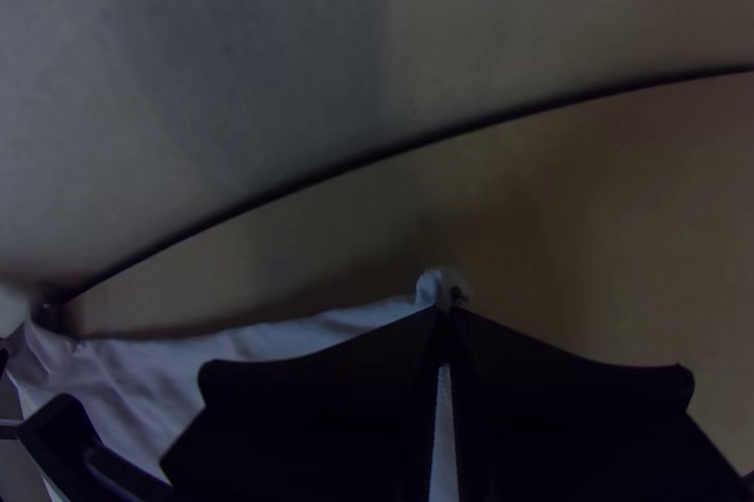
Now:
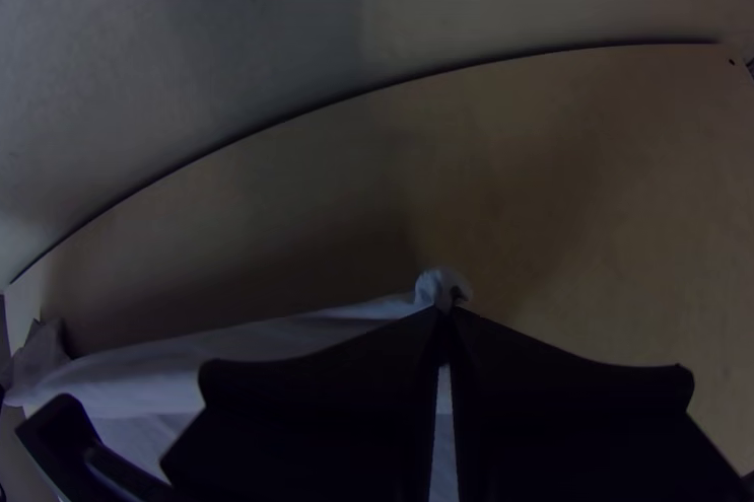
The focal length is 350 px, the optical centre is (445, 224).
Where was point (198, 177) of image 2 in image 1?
[200, 257]
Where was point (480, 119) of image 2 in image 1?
[530, 186]
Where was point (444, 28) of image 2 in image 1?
[480, 75]
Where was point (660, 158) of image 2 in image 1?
[726, 215]
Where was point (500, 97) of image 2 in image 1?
[551, 158]
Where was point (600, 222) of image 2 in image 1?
[669, 300]
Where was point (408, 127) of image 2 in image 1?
[444, 200]
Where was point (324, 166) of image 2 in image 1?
[345, 251]
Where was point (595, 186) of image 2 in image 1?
[663, 258]
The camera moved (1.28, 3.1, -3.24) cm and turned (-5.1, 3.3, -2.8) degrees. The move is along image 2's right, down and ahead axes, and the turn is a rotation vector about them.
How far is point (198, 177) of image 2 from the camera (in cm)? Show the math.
Same point in image 1: (200, 257)
Lens distortion: too large to triangulate
Estimated depth ≈ 20.7 cm
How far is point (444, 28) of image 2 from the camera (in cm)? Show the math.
Same point in image 1: (480, 75)
Lens distortion: too large to triangulate
Estimated depth ≈ 18.8 cm
